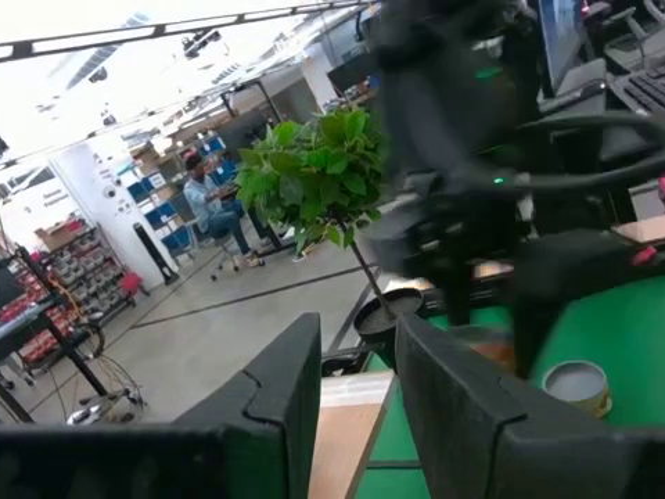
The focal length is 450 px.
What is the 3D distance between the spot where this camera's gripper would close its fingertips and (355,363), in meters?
0.68

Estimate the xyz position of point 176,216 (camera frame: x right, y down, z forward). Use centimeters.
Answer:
(-187.1, -38.8, 531.7)

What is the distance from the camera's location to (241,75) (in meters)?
5.17

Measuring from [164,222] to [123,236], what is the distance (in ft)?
1.57

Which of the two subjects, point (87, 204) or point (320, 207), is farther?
point (87, 204)

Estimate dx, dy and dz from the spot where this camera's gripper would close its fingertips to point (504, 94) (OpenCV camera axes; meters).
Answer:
(0.079, -0.097, 0.116)

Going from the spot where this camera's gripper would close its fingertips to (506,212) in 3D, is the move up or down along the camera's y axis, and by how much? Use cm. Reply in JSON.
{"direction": "up", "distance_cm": 4.2}

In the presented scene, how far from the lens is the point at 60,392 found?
3570 millimetres

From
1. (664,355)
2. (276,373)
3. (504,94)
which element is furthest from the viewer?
(664,355)

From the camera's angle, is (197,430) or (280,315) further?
(280,315)

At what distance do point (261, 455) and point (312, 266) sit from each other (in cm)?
390.6

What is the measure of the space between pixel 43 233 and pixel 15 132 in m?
1.01

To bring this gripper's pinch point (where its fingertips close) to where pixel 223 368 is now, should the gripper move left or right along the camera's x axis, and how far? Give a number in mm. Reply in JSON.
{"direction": "left", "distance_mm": 735}

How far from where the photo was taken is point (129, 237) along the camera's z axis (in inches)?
203.21

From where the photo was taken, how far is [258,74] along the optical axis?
5174 millimetres

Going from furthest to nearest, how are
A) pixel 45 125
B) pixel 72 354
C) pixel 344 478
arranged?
pixel 45 125
pixel 72 354
pixel 344 478

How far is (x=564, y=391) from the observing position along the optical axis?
0.52 metres

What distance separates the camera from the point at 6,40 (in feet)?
9.49

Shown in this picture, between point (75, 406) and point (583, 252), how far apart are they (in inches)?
153.09

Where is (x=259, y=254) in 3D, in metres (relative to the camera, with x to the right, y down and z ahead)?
(-0.778, 0.053, 4.756)

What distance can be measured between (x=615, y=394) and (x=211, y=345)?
125.69 inches

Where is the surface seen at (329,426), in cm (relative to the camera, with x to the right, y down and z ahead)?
(-0.4, 17.6, 44.6)

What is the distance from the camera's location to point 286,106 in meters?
5.20

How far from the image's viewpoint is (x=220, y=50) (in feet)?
16.54

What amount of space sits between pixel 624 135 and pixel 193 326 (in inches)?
143.80

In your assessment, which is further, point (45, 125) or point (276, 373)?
point (45, 125)

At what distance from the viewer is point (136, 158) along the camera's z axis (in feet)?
16.86
